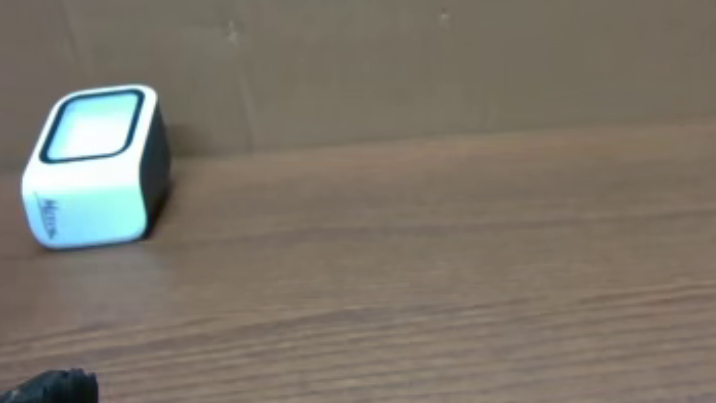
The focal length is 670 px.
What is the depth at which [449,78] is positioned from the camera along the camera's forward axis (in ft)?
2.011

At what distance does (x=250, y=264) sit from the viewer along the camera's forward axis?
47.7 centimetres

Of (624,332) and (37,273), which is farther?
(37,273)

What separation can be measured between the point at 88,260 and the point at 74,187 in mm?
56

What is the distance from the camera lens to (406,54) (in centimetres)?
60.5

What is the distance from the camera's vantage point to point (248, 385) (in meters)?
0.369

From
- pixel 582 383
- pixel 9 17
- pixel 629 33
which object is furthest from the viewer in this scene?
pixel 9 17

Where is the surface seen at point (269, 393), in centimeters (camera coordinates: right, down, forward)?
(-4.6, 10.2, 36.2)

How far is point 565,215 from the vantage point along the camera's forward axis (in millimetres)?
481

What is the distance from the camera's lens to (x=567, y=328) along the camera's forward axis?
37.4cm

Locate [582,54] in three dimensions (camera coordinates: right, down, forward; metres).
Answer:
(0.207, -0.136, 0.591)

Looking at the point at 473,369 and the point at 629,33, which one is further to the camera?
the point at 629,33

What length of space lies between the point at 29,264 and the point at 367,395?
307 mm

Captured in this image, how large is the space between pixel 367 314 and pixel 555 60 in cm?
32.3

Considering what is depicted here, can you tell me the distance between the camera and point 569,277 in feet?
1.361

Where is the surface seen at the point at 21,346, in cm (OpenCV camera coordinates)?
(-20.7, 8.9, 42.9)

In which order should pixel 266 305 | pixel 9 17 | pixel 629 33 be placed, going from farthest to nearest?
1. pixel 9 17
2. pixel 629 33
3. pixel 266 305

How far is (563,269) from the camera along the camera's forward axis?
425 mm

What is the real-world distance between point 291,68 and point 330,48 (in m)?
0.042

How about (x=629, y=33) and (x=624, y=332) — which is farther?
(x=629, y=33)

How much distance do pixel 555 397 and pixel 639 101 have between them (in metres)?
0.380

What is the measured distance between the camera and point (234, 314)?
16.94 inches

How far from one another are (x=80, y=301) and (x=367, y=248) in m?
0.198
